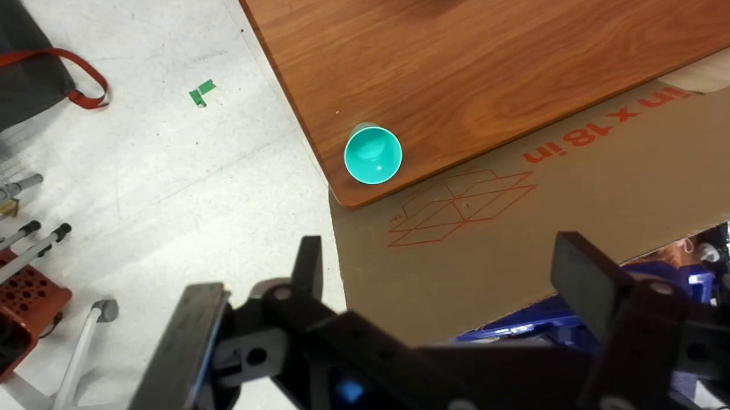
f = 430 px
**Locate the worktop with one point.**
(485, 69)

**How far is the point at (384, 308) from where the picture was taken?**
13.7 inches

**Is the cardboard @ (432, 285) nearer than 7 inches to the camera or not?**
no

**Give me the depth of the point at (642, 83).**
16.6 inches

